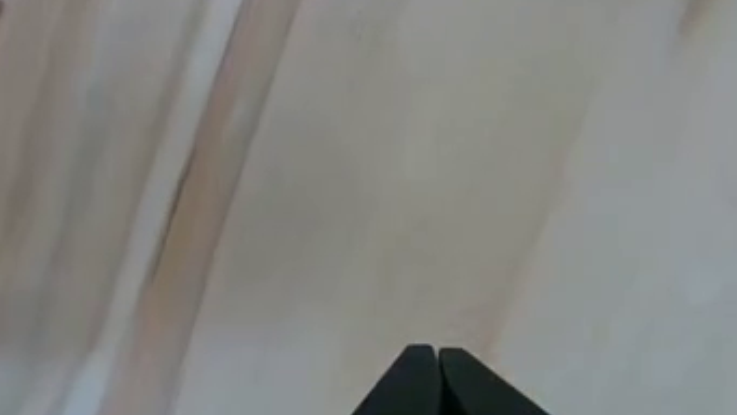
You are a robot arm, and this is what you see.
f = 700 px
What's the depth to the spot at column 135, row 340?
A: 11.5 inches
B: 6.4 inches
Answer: B
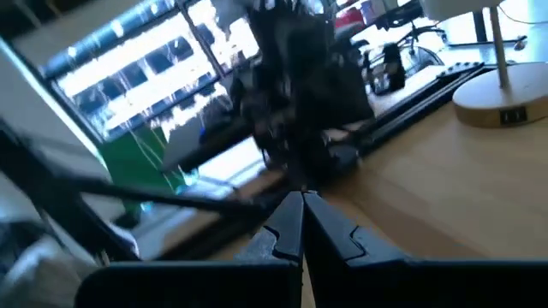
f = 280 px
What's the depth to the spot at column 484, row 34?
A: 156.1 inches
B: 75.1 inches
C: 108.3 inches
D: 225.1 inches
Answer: C
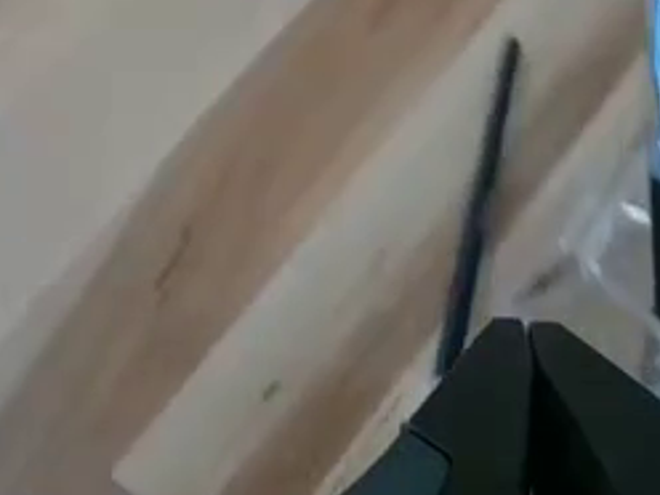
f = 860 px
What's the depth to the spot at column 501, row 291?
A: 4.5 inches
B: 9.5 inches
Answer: B
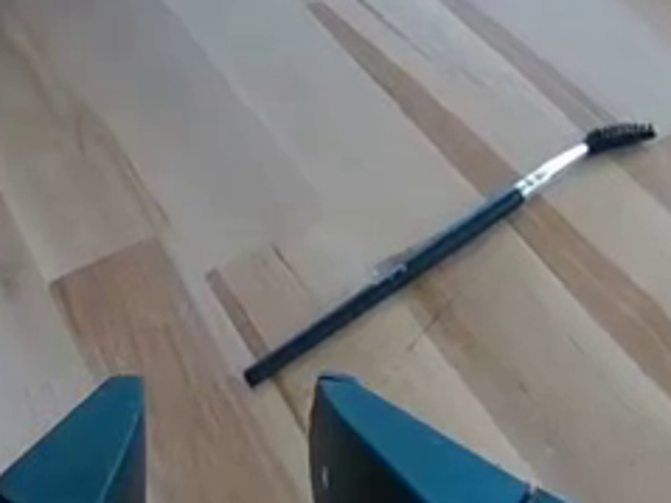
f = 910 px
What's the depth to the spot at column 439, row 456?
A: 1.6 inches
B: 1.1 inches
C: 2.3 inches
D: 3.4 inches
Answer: D
